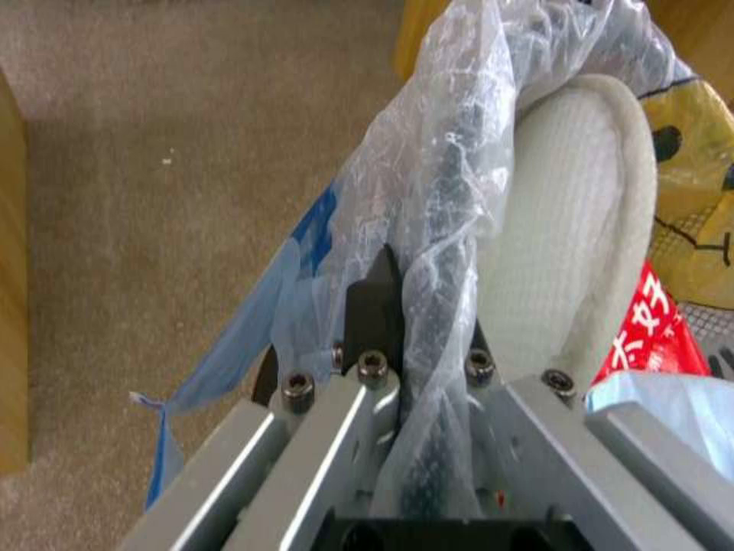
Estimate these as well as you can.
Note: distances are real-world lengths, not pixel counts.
The point at (x=174, y=267) is how far from the point at (x=303, y=470)? Reply in plain English.
The segment joining the point at (x=303, y=470) and the point at (x=174, y=267) has a length of 46.8 cm.
Determine whether the point at (x=82, y=497) is positioned at a distance of less than 20 cm from the camera. Reply YES or NO.
NO
I need the actual distance from the point at (x=41, y=117) to the point at (x=146, y=342), not the on-screen one. Reply in plain English.
The Euclidean distance from the point at (x=41, y=117) to the point at (x=146, y=342) measures 34.1 cm.
How far into the scene is the point at (x=342, y=37), counting from the camera? Reply in plain English.
In this image, the depth of the point at (x=342, y=37) is roughly 83.7 cm.
Check: the point at (x=174, y=267) nearer than 20 cm to camera? Reply YES or NO.
NO
Give me the range from the camera to the point at (x=532, y=28). Reply in plain English.
Along the camera's viewing axis, the point at (x=532, y=28) is 14.3 cm out.
